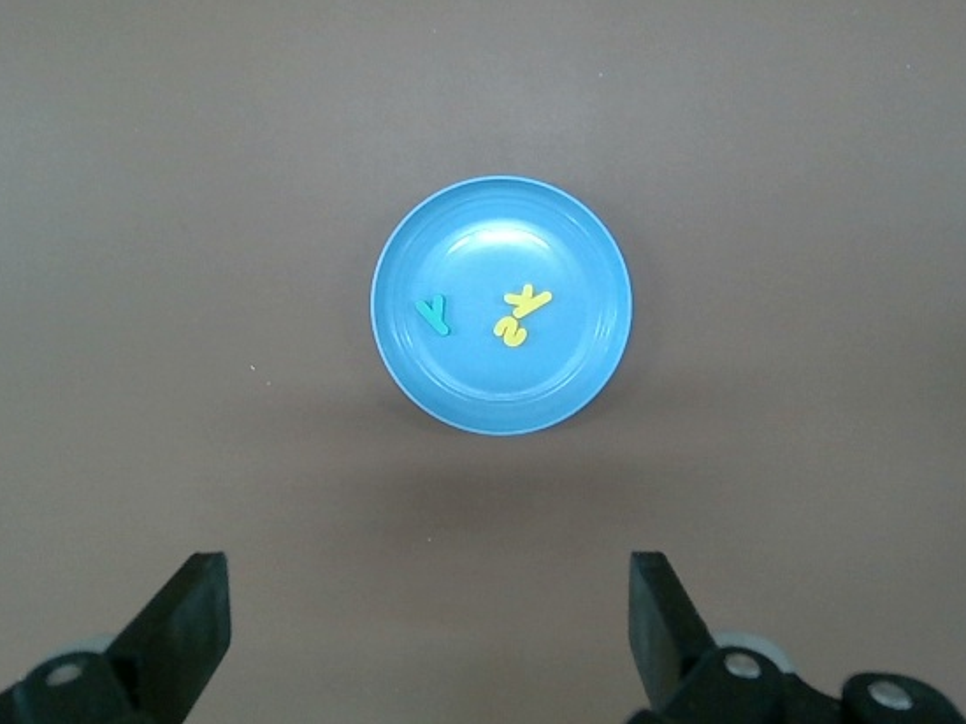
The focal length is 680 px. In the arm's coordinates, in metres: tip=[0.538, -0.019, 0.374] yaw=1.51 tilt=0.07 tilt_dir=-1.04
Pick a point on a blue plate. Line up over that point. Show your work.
Blue plate: at (501, 301)
Going straight down, the gripper lands at: (489, 328)
Error right in the picture ≈ 0.010 m
Error up in the picture ≈ 0.021 m
Picture right, in the arm's axes = (cos(yaw), sin(yaw)) = (cos(1.51), sin(1.51)) = (0.061, 0.998)
Picture up, in the arm's axes = (-sin(yaw), cos(yaw)) = (-0.998, 0.061)
Move = error right * picture right + error up * picture up = 0.010 * (0.061, 0.998) + 0.021 * (-0.998, 0.061) = (-0.020, 0.011) m
New position = tip + move = (0.538, -0.019) + (-0.020, 0.011) = (0.518, -0.008) m
Length of the move = sqrt((-0.020)^2 + 0.011^2) = 0.023 m
Lined up before moving (within 0.02 m)? 0.023 >= 0.02, so no
